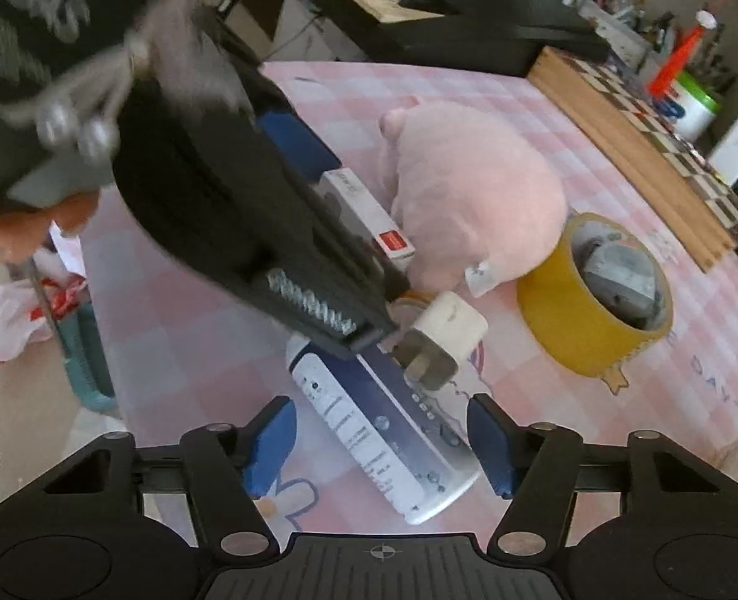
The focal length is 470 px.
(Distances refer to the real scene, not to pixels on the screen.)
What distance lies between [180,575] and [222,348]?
131 millimetres

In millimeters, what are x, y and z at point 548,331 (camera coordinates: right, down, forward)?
(90, 16, 225)

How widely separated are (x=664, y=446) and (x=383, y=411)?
0.089m

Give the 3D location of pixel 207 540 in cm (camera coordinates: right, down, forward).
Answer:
(-2.2, 3.3, 5.6)

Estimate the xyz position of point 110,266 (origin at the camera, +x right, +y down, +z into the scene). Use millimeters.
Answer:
(-108, -13, 176)

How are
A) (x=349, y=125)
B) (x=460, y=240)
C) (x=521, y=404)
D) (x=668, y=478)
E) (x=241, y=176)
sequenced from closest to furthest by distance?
1. (x=668, y=478)
2. (x=241, y=176)
3. (x=460, y=240)
4. (x=521, y=404)
5. (x=349, y=125)

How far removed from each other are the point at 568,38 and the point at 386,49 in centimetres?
25.2

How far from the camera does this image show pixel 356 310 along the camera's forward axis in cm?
12.3

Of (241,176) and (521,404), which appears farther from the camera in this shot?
(521,404)

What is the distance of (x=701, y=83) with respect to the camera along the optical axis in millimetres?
508

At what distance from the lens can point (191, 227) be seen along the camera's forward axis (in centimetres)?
9.2

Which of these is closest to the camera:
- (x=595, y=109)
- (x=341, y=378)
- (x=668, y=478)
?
(x=668, y=478)

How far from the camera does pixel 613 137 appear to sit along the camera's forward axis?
398 mm

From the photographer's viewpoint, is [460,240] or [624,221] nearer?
[460,240]

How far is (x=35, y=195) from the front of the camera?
3.92 inches

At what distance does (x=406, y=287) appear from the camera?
20.3cm

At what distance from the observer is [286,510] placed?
0.148 m

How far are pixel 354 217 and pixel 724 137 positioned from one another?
1.631ft

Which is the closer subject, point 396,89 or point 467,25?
point 396,89

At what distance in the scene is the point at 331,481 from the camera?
159 mm

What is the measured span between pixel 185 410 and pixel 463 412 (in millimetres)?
111

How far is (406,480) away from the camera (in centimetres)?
14.2

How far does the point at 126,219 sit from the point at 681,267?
1.337 feet
